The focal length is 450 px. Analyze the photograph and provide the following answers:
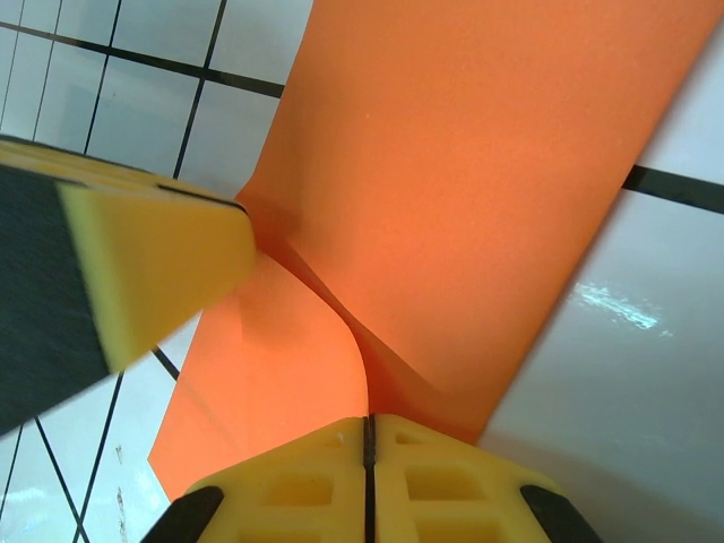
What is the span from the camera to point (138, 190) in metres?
0.088

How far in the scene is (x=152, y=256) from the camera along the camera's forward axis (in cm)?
8.3

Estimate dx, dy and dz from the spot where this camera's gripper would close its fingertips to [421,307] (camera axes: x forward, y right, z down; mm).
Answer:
(0, 10, -28)

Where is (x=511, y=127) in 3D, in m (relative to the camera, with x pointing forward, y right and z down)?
(0.084, 0.028, -0.028)

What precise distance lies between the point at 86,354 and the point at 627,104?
0.334ft

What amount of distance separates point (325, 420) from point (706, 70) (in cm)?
9.8

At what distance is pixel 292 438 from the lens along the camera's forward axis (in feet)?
0.375

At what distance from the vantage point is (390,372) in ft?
0.317

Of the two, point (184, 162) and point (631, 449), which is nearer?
point (631, 449)

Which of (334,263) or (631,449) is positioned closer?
(631,449)

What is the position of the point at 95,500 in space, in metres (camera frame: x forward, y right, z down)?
(0.190, -0.114, 0.096)

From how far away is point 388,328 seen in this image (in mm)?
98

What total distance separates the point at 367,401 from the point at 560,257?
0.050 m

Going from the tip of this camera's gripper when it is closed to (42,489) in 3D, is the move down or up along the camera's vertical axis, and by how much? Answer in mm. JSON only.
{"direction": "down", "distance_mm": 78}

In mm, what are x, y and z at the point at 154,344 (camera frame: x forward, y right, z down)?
(85, -40, 13)

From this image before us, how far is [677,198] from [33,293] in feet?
0.344

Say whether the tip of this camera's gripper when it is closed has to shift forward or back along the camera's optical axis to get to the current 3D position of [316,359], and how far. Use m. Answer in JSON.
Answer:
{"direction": "forward", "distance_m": 0.018}

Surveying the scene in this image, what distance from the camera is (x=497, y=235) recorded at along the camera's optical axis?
84 millimetres

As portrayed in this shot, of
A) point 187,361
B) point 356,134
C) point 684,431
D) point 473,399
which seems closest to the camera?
point 684,431

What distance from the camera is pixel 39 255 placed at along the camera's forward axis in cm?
7.4

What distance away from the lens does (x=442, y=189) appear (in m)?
0.092

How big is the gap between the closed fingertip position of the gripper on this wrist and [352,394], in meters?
0.013

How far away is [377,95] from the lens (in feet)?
0.345

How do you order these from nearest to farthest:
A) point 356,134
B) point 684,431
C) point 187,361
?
point 684,431 → point 356,134 → point 187,361

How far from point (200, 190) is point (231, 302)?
38 mm

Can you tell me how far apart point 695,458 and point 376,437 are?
48mm

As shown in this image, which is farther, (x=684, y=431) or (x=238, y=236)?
(x=238, y=236)
